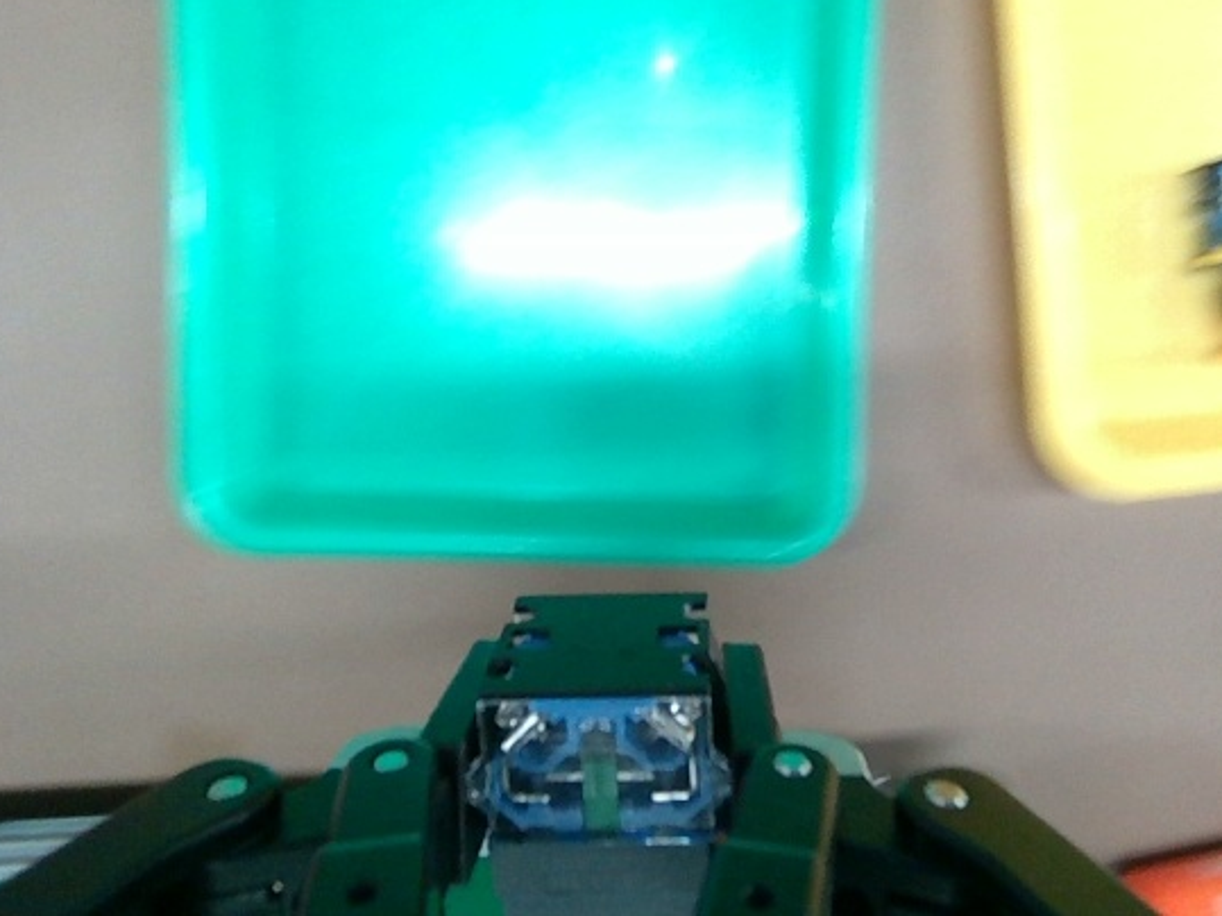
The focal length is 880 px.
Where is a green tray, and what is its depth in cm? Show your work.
Position in the image: (520, 121)
Endpoints: (173, 194), (867, 194)
Size in pixels = 867 - 173 = 694 px
Physical size ≈ 25.3 cm
Depth = focal length × physical size / size in pixels = 880 × 25.3 / 694 = 32.1 cm
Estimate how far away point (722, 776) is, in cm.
12.6
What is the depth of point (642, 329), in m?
0.34
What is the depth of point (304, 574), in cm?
35.0
